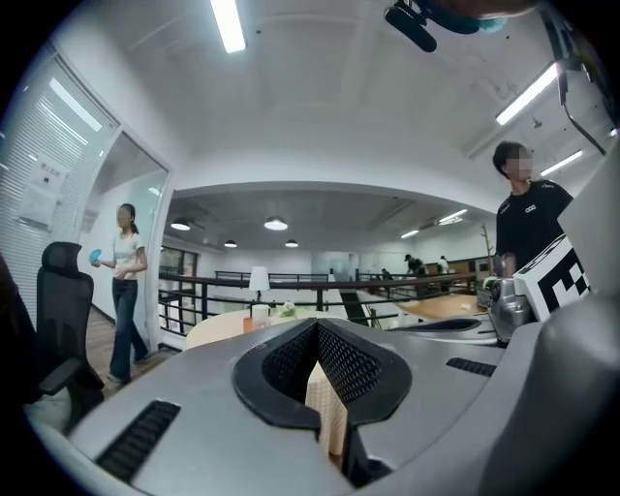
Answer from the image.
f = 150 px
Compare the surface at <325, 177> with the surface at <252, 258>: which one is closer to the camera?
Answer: In this photo, of the surface at <325, 177> and the surface at <252, 258>, the one closer to the camera is the surface at <325, 177>.
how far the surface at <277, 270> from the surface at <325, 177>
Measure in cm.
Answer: As the crow flies, the surface at <277, 270> to the surface at <325, 177> is 546cm.
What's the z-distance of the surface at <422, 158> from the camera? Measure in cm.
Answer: The z-distance from the camera to the surface at <422, 158> is 174cm.
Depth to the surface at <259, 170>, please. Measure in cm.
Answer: From where the picture was taken, the surface at <259, 170> is about 162cm away.
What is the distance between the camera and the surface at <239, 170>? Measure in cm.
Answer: Along the camera's viewing axis, the surface at <239, 170> is 162cm out.
